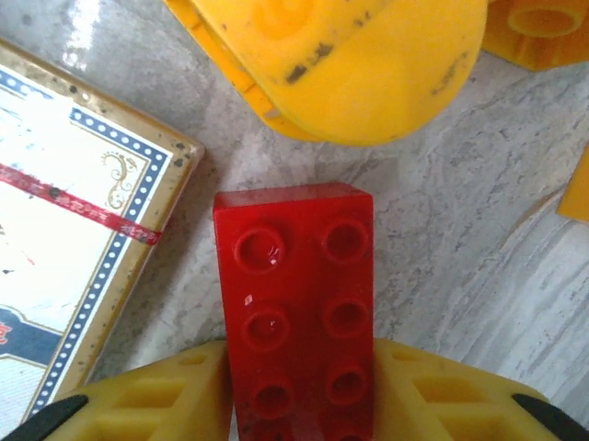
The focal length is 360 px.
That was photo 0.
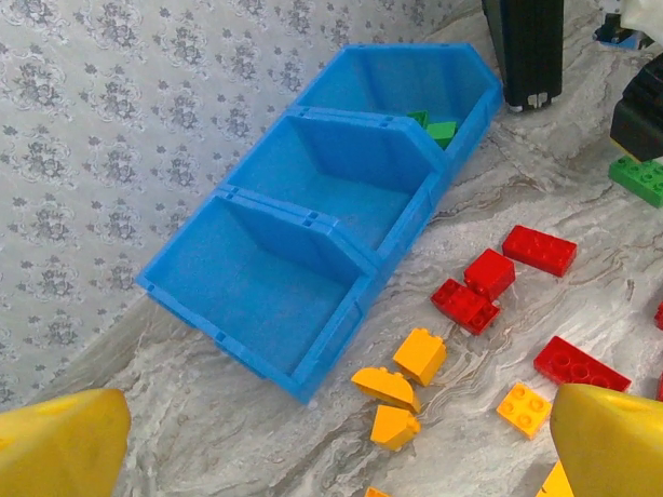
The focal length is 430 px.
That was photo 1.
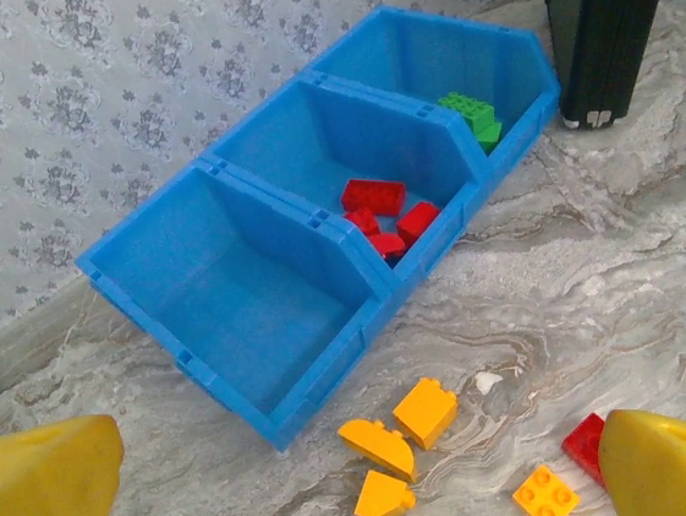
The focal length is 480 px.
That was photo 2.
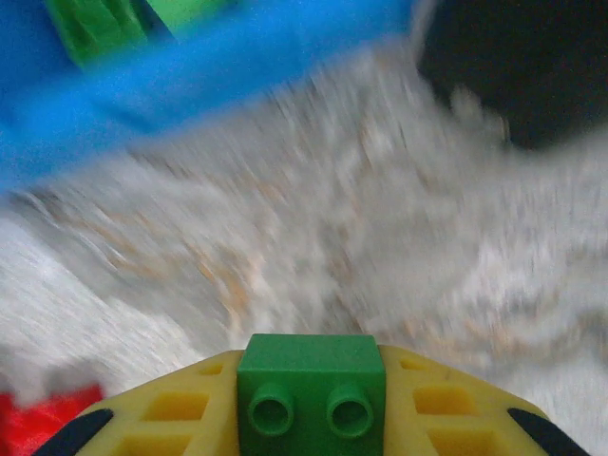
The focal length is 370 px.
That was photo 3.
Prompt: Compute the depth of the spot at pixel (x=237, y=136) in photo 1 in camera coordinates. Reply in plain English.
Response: 66.7 cm or so.

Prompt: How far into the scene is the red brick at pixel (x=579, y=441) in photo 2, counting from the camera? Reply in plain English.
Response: 33.4 cm or so.

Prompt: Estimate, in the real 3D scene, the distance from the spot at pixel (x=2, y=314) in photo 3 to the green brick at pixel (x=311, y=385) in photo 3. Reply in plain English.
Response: That's roughly 18.8 cm.

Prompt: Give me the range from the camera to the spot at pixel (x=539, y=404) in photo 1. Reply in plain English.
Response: I'd estimate 34.4 cm.

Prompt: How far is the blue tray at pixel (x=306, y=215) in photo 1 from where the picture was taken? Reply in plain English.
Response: Looks like 44.7 cm.

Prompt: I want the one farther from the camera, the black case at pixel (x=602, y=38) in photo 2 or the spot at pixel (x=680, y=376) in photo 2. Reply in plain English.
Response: I'd go with the black case at pixel (x=602, y=38) in photo 2.

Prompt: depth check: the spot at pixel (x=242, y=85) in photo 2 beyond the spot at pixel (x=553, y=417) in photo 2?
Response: Yes.

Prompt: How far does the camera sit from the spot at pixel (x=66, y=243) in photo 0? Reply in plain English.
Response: I'd say 6.3 cm.

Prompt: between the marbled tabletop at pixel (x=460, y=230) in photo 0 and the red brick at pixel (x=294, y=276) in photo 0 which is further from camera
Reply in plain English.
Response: The marbled tabletop is the farther one.

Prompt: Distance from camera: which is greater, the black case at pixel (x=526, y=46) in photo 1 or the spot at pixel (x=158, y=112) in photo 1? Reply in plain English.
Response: I think the spot at pixel (x=158, y=112) in photo 1.

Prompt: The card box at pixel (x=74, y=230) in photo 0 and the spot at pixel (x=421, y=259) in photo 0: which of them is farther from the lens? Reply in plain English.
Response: The spot at pixel (x=421, y=259) in photo 0 is farther.

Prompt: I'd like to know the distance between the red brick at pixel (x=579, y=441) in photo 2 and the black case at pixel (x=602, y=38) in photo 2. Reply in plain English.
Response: I get 36.0 cm.

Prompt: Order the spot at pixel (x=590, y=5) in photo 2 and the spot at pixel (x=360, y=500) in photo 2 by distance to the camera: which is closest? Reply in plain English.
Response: The spot at pixel (x=360, y=500) in photo 2, by the look of it.

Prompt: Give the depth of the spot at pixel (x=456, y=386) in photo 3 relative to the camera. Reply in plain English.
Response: About 7.0 cm from the camera.

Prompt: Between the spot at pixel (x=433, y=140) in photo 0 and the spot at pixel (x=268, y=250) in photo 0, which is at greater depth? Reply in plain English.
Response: The spot at pixel (x=433, y=140) in photo 0 is more distant.

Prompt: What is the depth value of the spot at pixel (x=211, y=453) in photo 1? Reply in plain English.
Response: Maybe 45.2 cm.

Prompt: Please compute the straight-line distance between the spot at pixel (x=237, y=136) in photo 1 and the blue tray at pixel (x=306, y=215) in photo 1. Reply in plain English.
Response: Estimated: 28.8 cm.

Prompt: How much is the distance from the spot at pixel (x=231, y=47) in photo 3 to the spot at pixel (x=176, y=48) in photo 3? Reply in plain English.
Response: Approximately 1.8 cm.

